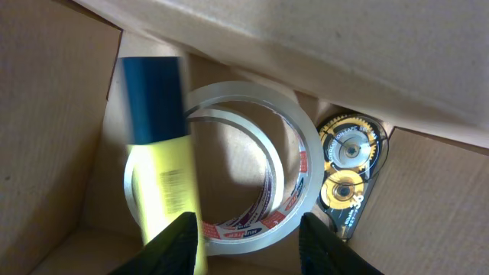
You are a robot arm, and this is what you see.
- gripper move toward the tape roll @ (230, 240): Left 0.3 inches, down 1.5 inches, forward 1.0 inches.
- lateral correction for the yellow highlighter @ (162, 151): Left.
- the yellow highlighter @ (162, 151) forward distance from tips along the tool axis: 0.8 inches.
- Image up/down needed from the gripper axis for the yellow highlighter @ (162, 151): Up.
